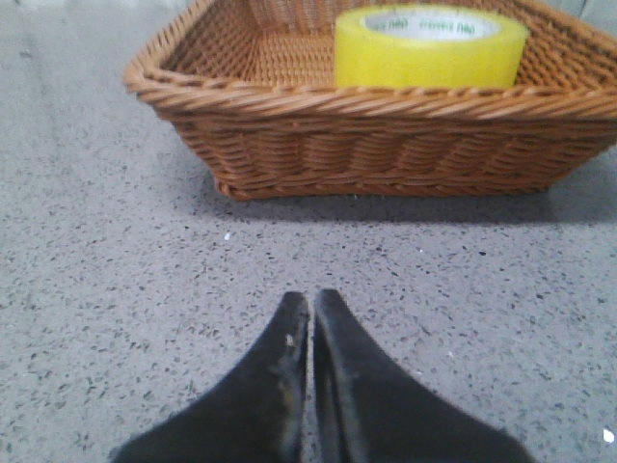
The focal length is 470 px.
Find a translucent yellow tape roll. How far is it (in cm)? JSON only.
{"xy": [430, 46], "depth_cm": 24.3}
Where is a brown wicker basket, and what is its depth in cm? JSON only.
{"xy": [289, 145], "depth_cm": 20.3}
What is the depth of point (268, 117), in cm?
18.4
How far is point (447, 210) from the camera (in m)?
0.24
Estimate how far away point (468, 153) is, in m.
0.21
